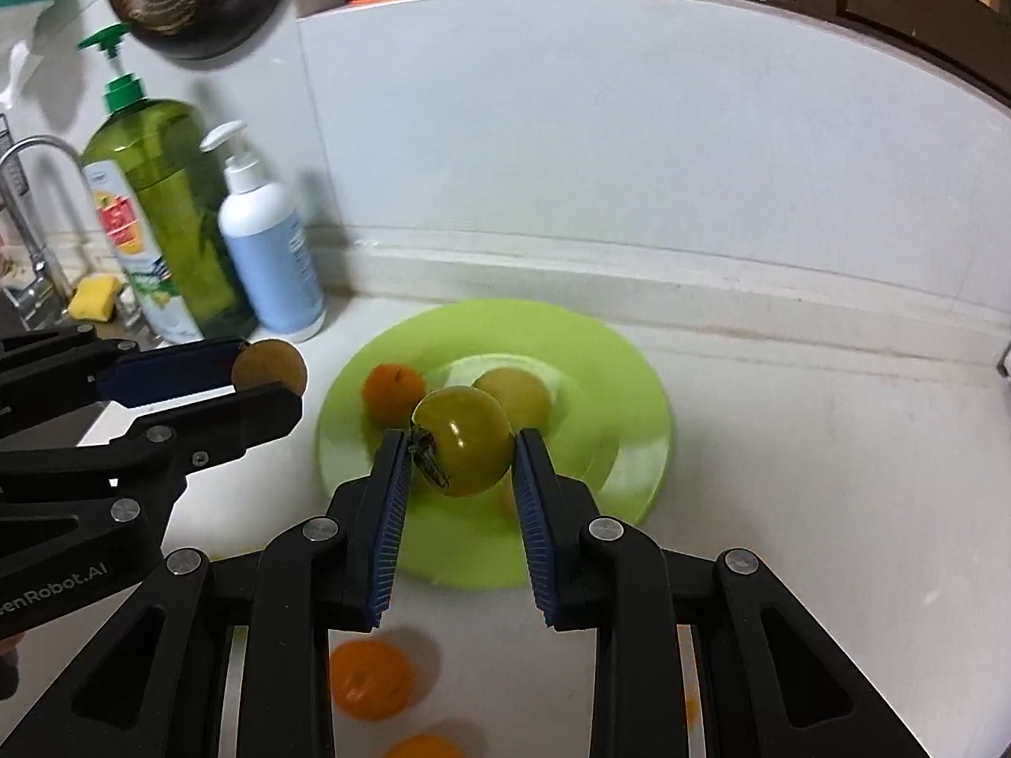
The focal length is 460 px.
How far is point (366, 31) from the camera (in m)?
0.28
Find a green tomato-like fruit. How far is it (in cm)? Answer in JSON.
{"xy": [466, 432], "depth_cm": 11.0}
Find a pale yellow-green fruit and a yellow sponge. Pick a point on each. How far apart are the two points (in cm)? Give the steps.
Pale yellow-green fruit: at (522, 395), depth ≈ 25.2 cm
Yellow sponge: at (95, 297), depth ≈ 46.2 cm
Difference in the image plane ≈ 51.3 cm
Depth difference = 46.2 - 25.2 = 21.0 cm
Total distance = √(difference in the image plane² + depth difference²) = √(51.3² + 21.0²) = 55.4 cm
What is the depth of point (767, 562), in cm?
19.1
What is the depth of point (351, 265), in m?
0.41
